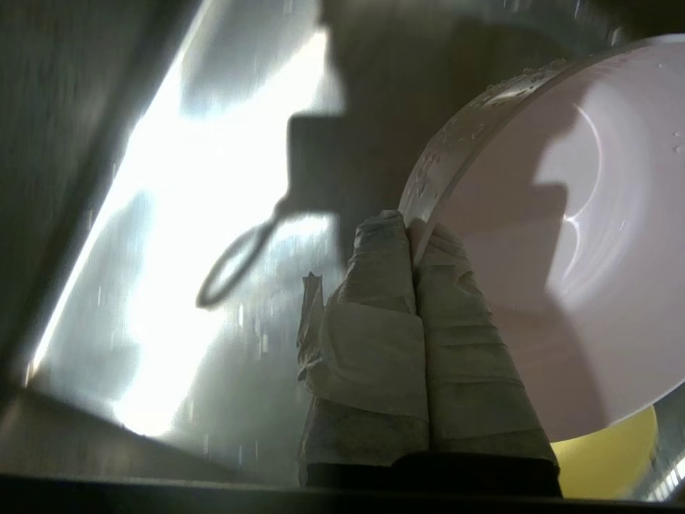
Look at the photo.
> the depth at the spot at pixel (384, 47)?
26.0 centimetres.
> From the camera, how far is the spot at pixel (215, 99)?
26.4 centimetres.
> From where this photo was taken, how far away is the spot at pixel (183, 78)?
25.9 centimetres.
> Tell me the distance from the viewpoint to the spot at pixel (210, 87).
26.2 centimetres.
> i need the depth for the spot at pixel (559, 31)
26.2 centimetres.
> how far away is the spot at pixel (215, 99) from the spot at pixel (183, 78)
2.0 centimetres.
